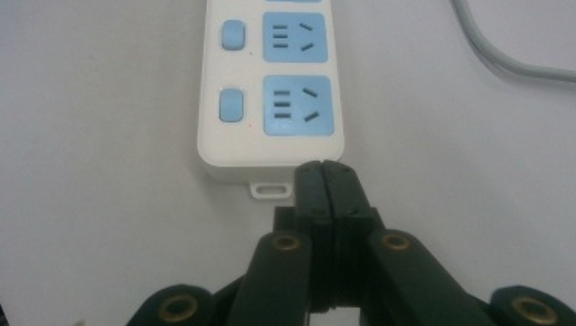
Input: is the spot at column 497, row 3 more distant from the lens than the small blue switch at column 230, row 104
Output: Yes
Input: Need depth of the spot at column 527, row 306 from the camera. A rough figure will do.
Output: 6 cm
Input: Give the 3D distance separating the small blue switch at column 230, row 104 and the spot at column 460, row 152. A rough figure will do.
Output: 13 cm
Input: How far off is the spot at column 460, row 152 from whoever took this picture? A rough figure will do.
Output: 19 cm
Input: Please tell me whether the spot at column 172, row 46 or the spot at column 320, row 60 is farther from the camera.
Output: The spot at column 172, row 46
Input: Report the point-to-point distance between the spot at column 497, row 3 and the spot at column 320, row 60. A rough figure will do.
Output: 16 cm
